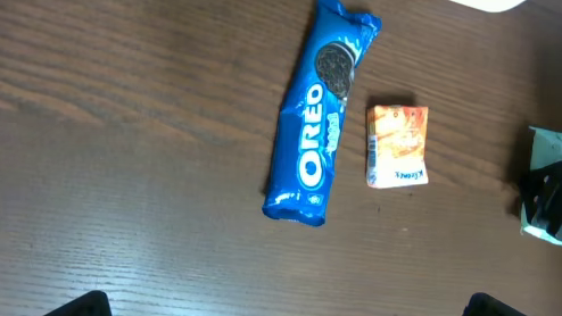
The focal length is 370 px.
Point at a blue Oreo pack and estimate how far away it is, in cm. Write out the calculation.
Pixel: (344, 33)
Opposite edges: (287, 218), (347, 11)
Size in pixels = sqrt((347 - 287)**2 + (218 - 11)**2) = 216 px
Physical size ~ 18.6 cm
Depth = focal length * physical size / size in pixels = 370 * 18.6 / 216 = 31.9 cm
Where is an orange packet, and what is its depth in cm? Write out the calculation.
Pixel: (397, 123)
Opposite edges: (397, 106), (397, 185)
Size in pixels = 185 - 106 = 79 px
Physical size ~ 7.2 cm
Depth = focal length * physical size / size in pixels = 370 * 7.2 / 79 = 33.7 cm
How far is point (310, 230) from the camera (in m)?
0.348
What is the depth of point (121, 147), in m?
0.295
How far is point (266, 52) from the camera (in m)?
0.321
